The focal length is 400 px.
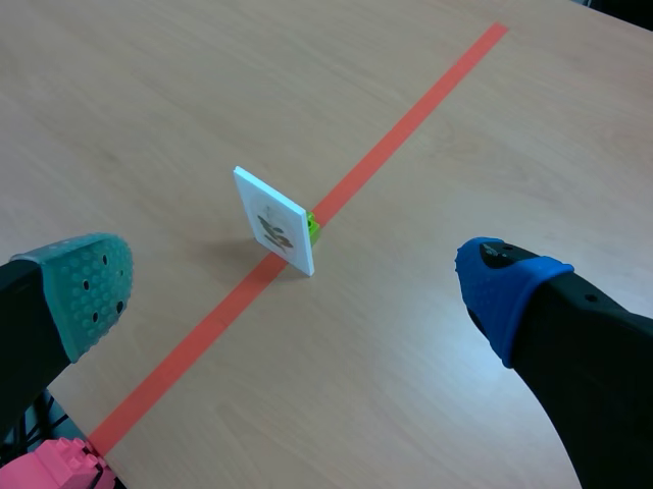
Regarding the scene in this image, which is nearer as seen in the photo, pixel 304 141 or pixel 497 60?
pixel 304 141

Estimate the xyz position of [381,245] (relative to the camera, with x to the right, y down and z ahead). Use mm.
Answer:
(44, 2, 363)

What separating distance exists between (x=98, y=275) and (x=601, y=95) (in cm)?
52.2

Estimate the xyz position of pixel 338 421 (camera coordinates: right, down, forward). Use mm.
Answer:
(4, 135, 300)

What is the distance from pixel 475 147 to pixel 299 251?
0.728 ft

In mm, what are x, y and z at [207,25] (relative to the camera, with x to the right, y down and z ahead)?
(-159, -277, 504)

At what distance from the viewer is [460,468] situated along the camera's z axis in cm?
28.6

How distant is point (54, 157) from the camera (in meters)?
0.416

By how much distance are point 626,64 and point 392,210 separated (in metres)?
0.345

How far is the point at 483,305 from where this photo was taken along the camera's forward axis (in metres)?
0.101

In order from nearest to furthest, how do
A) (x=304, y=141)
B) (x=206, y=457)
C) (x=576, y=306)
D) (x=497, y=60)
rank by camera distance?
(x=576, y=306) < (x=206, y=457) < (x=304, y=141) < (x=497, y=60)

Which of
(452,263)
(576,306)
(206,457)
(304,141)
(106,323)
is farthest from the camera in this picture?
(304,141)

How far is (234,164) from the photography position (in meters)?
0.405

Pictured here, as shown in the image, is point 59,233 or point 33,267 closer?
point 33,267

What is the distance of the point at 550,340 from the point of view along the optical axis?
0.081 m

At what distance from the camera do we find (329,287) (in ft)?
1.135

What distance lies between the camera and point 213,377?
1.031 feet

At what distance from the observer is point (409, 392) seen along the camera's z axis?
308mm

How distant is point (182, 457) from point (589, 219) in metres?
0.403

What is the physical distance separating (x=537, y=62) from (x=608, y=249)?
24.1 cm

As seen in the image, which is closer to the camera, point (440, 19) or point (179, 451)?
point (179, 451)

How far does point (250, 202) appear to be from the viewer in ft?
1.001

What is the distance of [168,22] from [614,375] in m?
0.598
